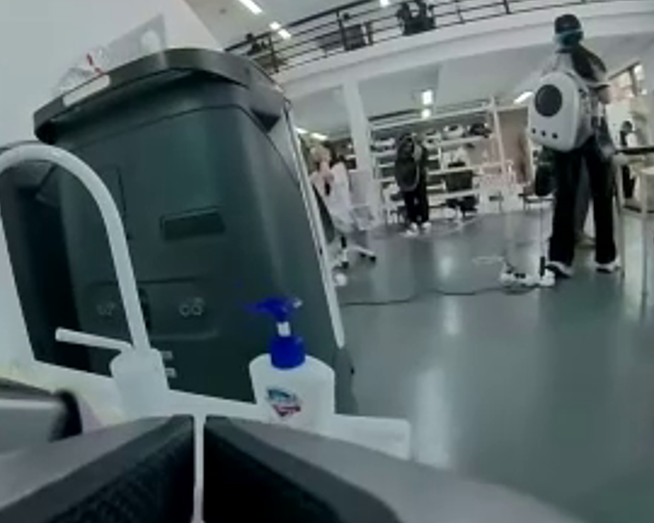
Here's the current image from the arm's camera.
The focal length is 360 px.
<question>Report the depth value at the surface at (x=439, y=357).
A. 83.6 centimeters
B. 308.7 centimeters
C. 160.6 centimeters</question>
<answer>C.</answer>
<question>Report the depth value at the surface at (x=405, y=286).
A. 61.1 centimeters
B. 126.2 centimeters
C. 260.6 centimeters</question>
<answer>C.</answer>
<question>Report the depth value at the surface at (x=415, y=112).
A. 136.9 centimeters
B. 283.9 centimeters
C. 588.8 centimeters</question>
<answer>C.</answer>
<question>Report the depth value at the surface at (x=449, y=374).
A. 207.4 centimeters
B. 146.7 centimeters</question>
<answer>B.</answer>
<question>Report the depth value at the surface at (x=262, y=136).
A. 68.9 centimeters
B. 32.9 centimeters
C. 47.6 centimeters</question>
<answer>A.</answer>
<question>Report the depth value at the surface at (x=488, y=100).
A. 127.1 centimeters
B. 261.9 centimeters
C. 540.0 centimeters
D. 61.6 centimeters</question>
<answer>C.</answer>
